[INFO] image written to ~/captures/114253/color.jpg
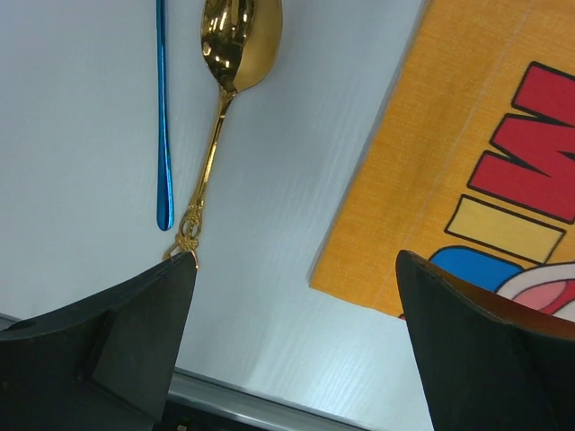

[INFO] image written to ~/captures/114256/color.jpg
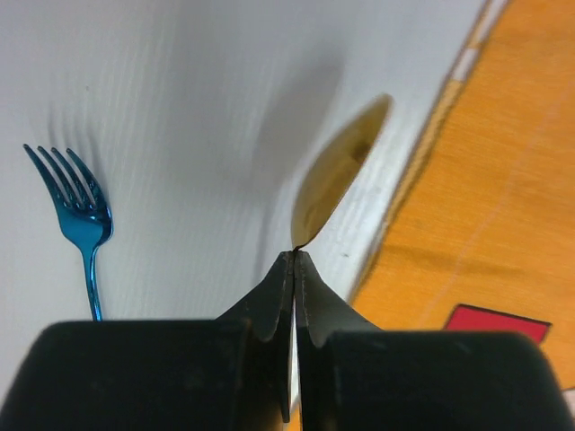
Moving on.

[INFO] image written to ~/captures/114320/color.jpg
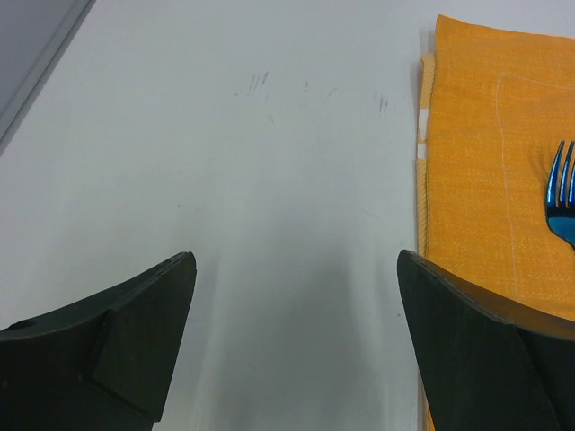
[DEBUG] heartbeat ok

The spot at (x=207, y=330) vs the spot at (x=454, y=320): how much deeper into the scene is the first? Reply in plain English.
The spot at (x=207, y=330) is 8.7 centimeters farther back.

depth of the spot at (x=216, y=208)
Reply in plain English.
Approximately 21.4 centimeters.

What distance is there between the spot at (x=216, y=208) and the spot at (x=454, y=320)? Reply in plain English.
Just about 15.3 centimeters.

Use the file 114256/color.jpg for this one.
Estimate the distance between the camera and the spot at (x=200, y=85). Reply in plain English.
Estimated at 14.4 centimeters.

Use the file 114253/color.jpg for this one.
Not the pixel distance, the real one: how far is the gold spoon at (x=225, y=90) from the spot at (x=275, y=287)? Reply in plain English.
Approximately 13.6 centimeters.

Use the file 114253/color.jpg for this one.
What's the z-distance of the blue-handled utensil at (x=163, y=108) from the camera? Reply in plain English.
The blue-handled utensil at (x=163, y=108) sits about 21.0 centimeters away.

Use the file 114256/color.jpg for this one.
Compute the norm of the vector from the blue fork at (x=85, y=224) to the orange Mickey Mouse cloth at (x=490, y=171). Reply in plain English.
About 19.7 centimeters apart.

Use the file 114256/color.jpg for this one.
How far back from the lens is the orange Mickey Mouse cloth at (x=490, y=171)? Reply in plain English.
The camera is 17.1 centimeters from the orange Mickey Mouse cloth at (x=490, y=171).

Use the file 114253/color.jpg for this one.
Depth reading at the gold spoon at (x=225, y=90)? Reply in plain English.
That's 20.2 centimeters.

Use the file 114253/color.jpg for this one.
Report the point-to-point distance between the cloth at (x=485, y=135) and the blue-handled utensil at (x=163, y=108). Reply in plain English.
They're about 19.2 centimeters apart.

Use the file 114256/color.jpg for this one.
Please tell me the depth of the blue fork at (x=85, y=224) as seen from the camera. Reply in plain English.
16.5 centimeters.

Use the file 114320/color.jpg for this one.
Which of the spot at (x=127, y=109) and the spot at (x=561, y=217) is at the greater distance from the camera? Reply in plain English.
The spot at (x=127, y=109) is farther.

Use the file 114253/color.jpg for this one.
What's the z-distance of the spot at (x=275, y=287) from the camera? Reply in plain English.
Roughly 25.1 centimeters from the viewpoint.

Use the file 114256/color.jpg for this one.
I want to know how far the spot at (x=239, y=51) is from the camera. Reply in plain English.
It's 14.0 centimeters away.

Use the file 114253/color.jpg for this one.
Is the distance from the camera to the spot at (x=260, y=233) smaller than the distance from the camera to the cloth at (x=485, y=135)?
No.

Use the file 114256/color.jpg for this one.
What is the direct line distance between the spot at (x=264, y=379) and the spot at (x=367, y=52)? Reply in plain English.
They're about 13.5 centimeters apart.

